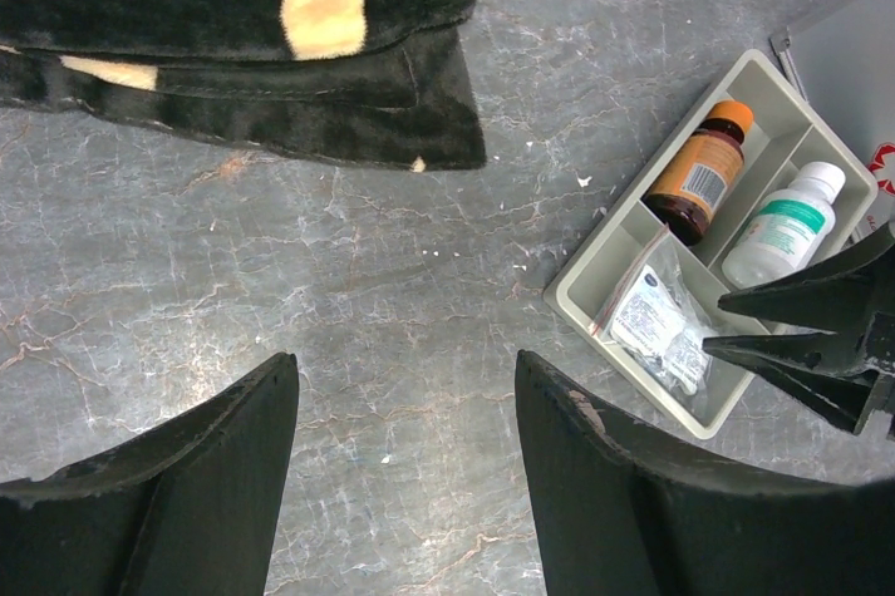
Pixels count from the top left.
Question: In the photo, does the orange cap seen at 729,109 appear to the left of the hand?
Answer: No.

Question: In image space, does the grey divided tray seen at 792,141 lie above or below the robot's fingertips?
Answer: Above.

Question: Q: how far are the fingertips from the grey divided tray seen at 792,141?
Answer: roughly 38.5 centimeters

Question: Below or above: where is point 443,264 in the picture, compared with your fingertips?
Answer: Above.

